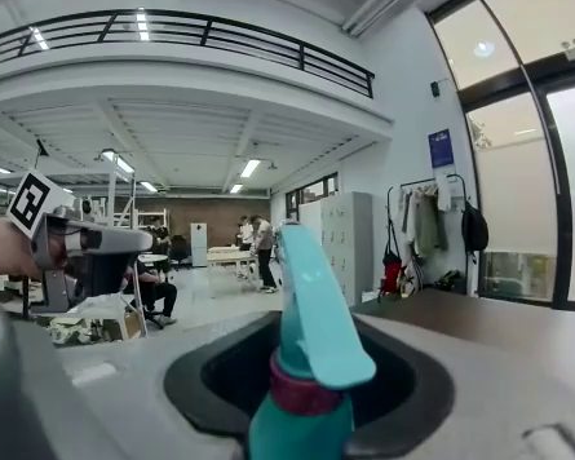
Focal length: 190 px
Q1. How much farther from the camera is the surface at [401, 164] than the surface at [251, 88] (meters)?
A1. It's 0.66 metres deeper.

Q2. Where along the depth axis is the surface at [224, 56], counting from the camera (meters)?
A2. 1.46 metres or so.

Q3. Give the 3D distance separating the surface at [411, 63] and the surface at [233, 310]. [meters]
A3. I get 4.55 metres.

Q4. Tell me the distance between the surface at [251, 88] and the surface at [332, 260]. [meters]
A4. Best guess: 2.71 metres.

Q5. I'd like to know the distance between the surface at [312, 94] and the surface at [401, 164]. [meters]
A5. roughly 1.51 metres

Q6. What's farther from the viewpoint: the surface at [233, 310] or the surface at [312, 94]?
A6. The surface at [233, 310] lies farther out.

